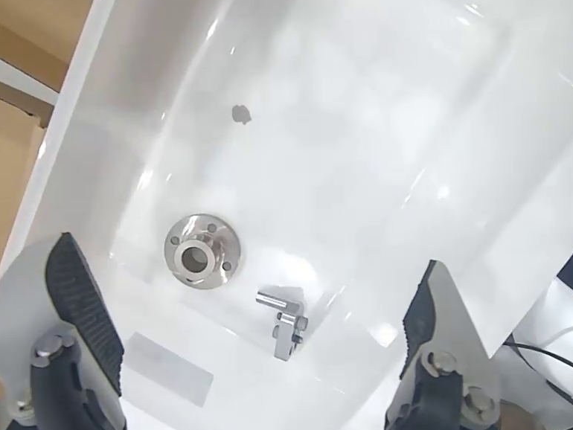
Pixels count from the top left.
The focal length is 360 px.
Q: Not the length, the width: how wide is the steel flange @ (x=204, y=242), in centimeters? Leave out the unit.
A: 5.8
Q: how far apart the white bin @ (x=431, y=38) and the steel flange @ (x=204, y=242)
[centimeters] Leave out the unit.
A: 18.9
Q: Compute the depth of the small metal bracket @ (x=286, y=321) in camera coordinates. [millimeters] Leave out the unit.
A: 251
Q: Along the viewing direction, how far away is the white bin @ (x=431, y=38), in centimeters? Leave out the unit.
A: 20.5
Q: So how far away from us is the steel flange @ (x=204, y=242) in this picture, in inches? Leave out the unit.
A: 9.9
